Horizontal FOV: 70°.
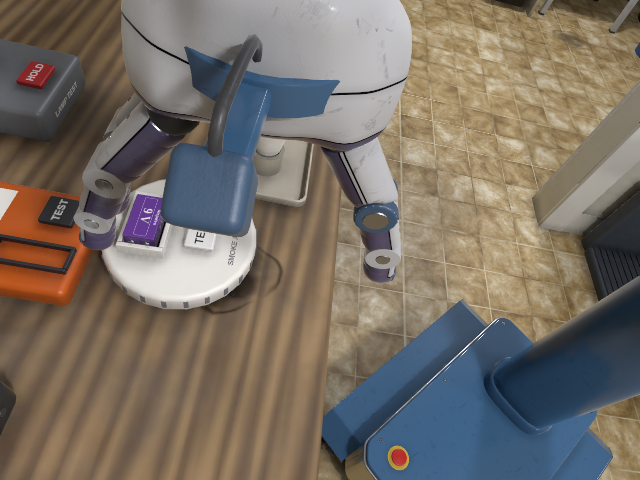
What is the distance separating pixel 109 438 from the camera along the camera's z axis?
0.329m

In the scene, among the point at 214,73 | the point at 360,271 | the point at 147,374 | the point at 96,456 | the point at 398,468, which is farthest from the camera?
the point at 360,271

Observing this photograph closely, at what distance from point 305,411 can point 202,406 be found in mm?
81

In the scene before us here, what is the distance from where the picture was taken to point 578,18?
2.993 metres

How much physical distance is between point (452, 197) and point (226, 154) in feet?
5.972

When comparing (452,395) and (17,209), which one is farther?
(452,395)

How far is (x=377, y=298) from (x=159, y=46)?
4.602 ft

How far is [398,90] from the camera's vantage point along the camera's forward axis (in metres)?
0.149

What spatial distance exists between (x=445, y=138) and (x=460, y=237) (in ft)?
1.775

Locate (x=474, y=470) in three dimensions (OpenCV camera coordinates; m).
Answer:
(0.335, 0.499, 0.986)

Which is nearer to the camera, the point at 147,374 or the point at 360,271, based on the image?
the point at 147,374

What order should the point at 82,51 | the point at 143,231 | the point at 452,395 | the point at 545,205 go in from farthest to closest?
the point at 545,205, the point at 452,395, the point at 82,51, the point at 143,231

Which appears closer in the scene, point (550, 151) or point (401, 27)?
point (401, 27)

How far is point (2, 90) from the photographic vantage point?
17.29 inches

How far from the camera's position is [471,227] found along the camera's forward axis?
1.753 meters

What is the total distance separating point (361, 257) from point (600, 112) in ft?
5.696

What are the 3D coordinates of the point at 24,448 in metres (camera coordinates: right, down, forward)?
(-0.205, 0.144, 0.315)

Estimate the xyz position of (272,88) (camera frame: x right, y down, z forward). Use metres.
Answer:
(-0.013, -0.042, 0.127)

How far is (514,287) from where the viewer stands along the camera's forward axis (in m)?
1.631

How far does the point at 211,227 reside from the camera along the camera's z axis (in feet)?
0.316

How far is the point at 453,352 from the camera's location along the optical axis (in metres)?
1.207

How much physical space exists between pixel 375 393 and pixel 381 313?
1.268 feet

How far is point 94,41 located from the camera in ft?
1.854
